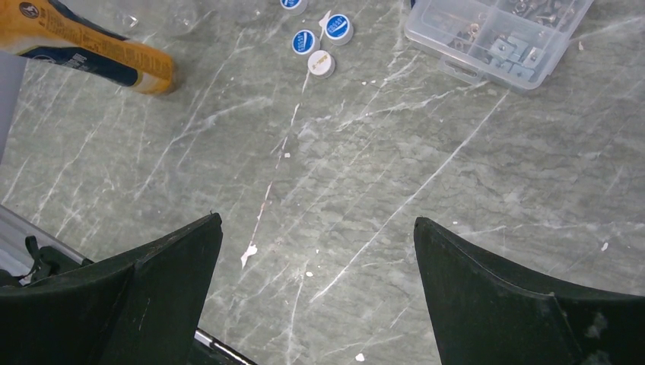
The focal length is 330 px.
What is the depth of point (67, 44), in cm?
31.6
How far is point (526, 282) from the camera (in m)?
0.07
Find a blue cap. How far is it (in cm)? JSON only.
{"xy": [339, 22], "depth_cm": 36.7}
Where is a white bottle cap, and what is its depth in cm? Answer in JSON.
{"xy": [321, 60], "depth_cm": 37.5}
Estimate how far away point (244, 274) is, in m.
0.41
